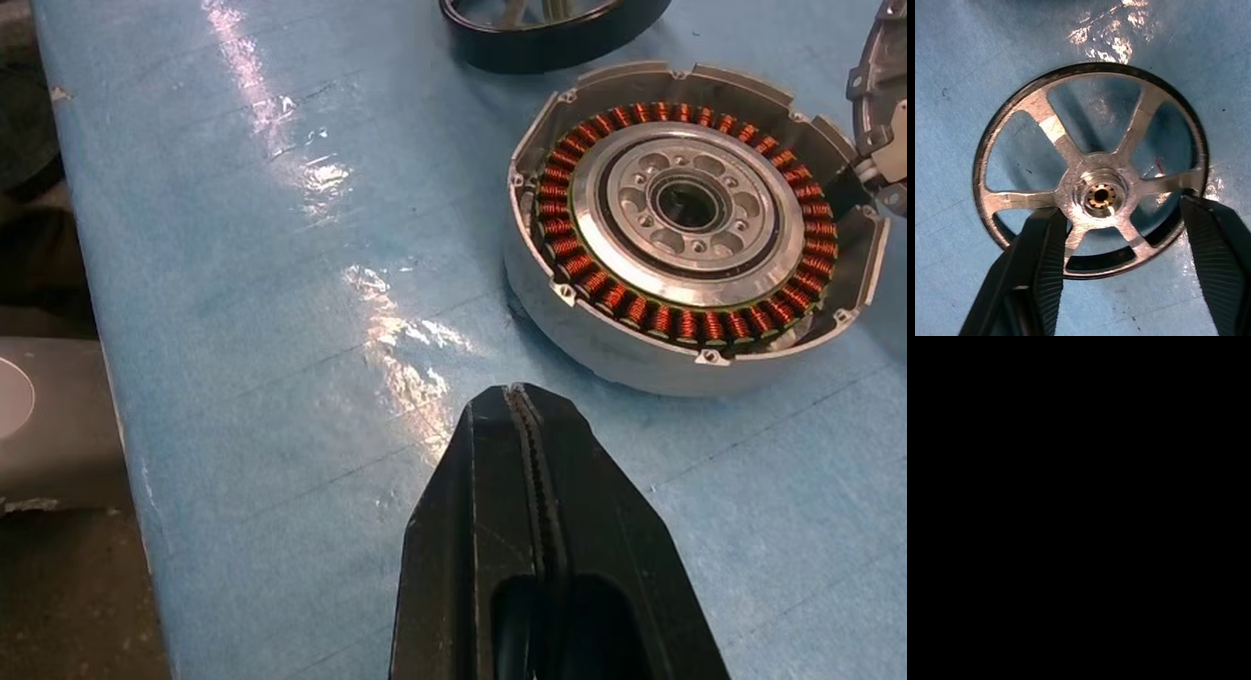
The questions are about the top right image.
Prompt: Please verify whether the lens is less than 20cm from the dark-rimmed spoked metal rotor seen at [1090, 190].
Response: yes

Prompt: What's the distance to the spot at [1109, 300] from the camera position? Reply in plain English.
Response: 15.0cm or so.

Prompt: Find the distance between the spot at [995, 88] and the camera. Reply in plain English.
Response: Roughly 11.8cm.

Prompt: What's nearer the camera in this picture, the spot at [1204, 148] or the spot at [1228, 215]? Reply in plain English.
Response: The spot at [1228, 215] is closest.

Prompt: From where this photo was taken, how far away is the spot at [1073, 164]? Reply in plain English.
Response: Depth: 10.5cm.

